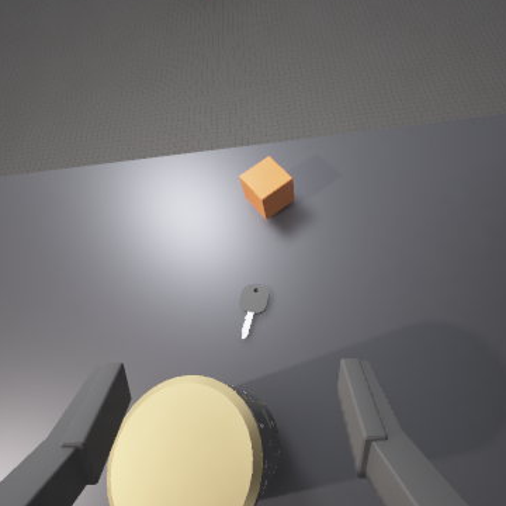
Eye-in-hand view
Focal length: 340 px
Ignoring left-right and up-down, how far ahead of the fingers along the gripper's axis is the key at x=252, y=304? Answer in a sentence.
Moving straight along its axis, the tool tip reaches the level of the key at x=252, y=304 after 15.6 centimetres.
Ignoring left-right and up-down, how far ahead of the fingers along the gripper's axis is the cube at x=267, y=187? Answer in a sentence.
Moving straight along its axis, the tool tip reaches the level of the cube at x=267, y=187 after 21.2 centimetres.
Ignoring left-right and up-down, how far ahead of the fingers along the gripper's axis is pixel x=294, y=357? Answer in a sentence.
Moving straight along its axis, the tool tip reaches the level of pixel x=294, y=357 after 12.0 centimetres.
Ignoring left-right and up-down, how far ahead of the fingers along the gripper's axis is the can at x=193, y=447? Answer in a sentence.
Moving straight along its axis, the tool tip reaches the level of the can at x=193, y=447 after 1.4 centimetres.
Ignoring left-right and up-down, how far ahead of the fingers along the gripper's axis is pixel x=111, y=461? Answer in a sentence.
Moving straight along its axis, the tool tip reaches the level of pixel x=111, y=461 after 1.3 centimetres.
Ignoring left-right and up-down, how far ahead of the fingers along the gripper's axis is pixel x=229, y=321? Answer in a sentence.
Moving straight along its axis, the tool tip reaches the level of pixel x=229, y=321 after 14.9 centimetres.
